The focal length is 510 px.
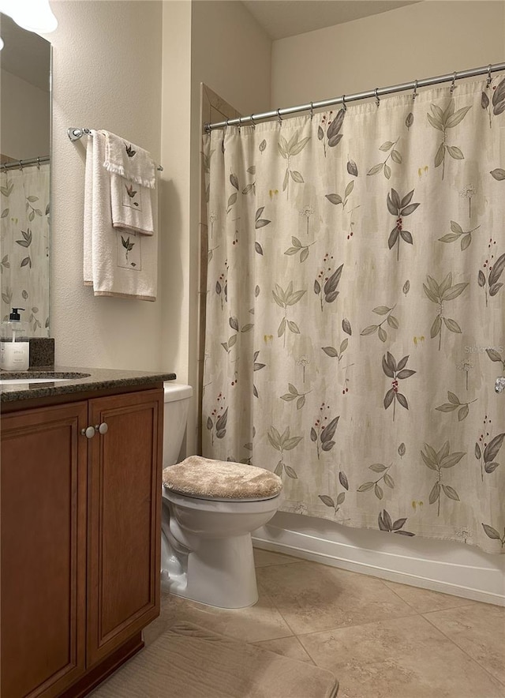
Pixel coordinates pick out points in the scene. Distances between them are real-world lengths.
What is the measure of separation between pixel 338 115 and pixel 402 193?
1.44 feet

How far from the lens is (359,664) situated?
1.55 metres

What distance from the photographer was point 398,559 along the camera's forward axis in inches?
82.7

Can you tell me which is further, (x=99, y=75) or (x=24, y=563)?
(x=99, y=75)

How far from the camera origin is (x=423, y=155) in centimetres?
197

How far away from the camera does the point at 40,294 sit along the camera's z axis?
68.8 inches

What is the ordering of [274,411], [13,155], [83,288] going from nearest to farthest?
[13,155] → [83,288] → [274,411]

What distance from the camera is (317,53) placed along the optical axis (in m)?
2.87

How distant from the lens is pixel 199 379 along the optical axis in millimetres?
2426

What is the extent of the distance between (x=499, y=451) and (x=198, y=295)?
1419 mm

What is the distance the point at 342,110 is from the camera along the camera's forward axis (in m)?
2.11

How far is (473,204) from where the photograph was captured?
1.90 m

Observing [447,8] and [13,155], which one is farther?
[447,8]

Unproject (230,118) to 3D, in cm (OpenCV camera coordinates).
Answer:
(-11, -115, 257)

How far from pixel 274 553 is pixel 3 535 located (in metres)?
1.57

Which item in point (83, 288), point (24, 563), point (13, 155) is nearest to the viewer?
point (24, 563)

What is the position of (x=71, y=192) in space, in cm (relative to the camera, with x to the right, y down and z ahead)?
(-66, -57, 186)

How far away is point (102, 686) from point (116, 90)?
209 centimetres

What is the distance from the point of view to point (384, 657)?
1.59 m

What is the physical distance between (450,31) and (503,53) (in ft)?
0.99

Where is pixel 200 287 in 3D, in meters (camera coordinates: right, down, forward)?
(-0.25, -0.29, 2.40)

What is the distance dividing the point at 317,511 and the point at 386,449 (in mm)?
415

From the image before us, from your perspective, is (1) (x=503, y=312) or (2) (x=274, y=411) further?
(2) (x=274, y=411)
